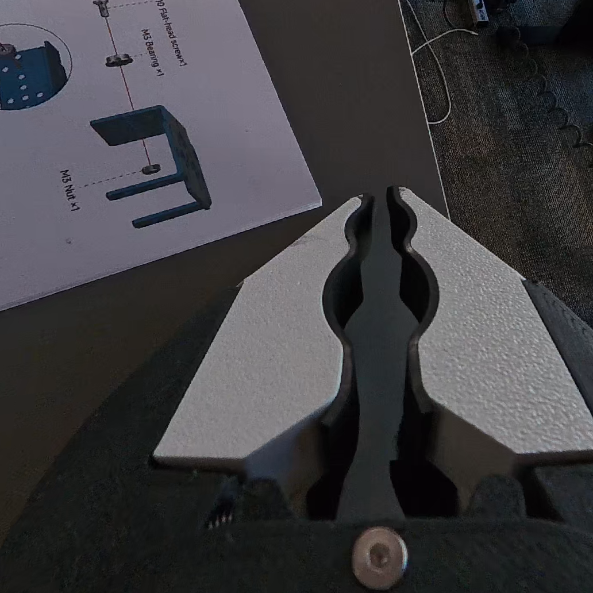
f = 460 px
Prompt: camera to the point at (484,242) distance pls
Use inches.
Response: 48.0 in

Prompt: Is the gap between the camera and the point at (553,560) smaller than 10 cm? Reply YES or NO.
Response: YES

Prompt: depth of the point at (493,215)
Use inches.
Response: 48.7 in

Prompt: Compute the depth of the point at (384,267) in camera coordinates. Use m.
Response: 0.150 m

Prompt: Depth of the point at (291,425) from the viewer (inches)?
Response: 2.9 in

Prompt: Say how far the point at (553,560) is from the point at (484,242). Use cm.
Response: 128.8 cm

